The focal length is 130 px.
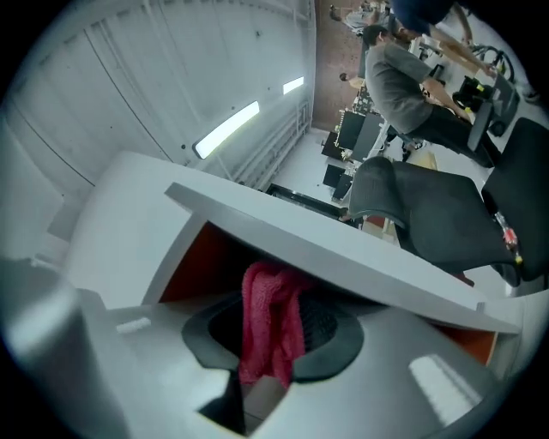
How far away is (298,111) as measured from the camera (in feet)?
11.397

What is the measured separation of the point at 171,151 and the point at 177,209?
5.442 ft

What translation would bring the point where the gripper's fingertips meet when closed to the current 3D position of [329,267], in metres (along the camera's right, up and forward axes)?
(0.032, 0.031, -0.053)

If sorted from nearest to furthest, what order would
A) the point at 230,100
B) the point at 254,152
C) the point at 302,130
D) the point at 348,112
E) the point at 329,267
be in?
the point at 329,267 < the point at 348,112 < the point at 230,100 < the point at 254,152 < the point at 302,130

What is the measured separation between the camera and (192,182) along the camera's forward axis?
269 mm

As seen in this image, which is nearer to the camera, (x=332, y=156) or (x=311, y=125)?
(x=332, y=156)

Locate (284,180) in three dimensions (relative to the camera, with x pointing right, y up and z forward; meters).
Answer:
(0.312, 1.168, 3.874)

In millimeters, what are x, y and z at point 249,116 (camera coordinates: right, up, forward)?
(-352, 1449, 1541)

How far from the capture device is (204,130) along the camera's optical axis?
1422 millimetres

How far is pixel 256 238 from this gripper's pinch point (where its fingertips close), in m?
0.065

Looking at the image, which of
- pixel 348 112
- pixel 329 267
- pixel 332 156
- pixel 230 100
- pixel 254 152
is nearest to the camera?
pixel 329 267

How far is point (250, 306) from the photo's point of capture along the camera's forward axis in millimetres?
69

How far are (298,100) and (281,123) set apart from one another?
1253 millimetres

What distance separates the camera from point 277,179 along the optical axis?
3914 millimetres

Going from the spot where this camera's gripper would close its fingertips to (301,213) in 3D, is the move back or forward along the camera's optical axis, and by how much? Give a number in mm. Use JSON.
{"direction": "forward", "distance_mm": 87}

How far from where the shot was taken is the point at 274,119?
2.825 meters

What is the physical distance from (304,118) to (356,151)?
3478 mm

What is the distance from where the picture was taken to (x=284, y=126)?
327.6cm

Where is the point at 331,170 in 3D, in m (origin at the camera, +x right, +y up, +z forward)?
(1.233, 1.043, 2.569)

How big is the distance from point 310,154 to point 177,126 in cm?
383.1

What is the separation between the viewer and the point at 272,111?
262.0 centimetres

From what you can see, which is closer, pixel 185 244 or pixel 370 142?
pixel 185 244

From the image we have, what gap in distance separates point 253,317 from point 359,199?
430 mm

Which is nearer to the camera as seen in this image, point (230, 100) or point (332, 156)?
point (230, 100)

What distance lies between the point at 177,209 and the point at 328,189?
3.800m

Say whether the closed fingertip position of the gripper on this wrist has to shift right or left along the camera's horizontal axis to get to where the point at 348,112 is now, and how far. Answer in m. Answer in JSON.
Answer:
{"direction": "right", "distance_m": 1.044}

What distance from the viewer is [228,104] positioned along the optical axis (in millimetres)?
1612
